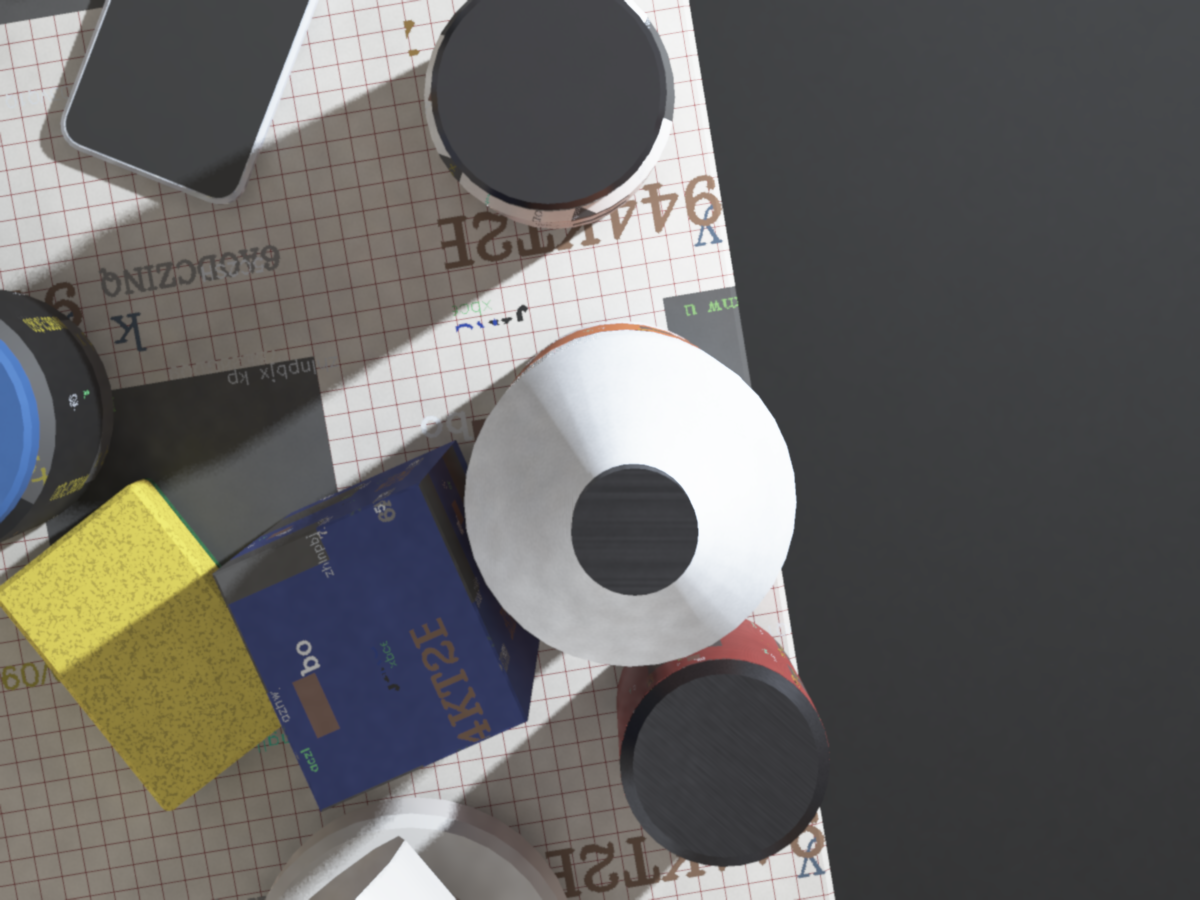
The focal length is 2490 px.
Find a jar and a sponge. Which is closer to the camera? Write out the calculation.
Jar: at (550, 105), depth: about 75.4 cm
Sponge: at (145, 642), depth: about 86.6 cm
Comparison: 75.4 < 86.6
Closer: jar
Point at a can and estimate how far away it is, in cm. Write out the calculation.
Position in the image: (722, 750)
Edges: (624, 789), (817, 714)
Span in pixels = sqrt((817 - 624)^2 + (789 - 714)^2) = 207 px
Physical span: about 6.5 cm
Distance = focal length * physical span / span in pixels = 2490 * 6.5 / 207 = 78.2 cm
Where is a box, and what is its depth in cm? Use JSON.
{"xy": [380, 629], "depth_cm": 70.9}
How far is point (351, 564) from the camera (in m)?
0.708
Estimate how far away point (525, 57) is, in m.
0.753
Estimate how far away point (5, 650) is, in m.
0.897
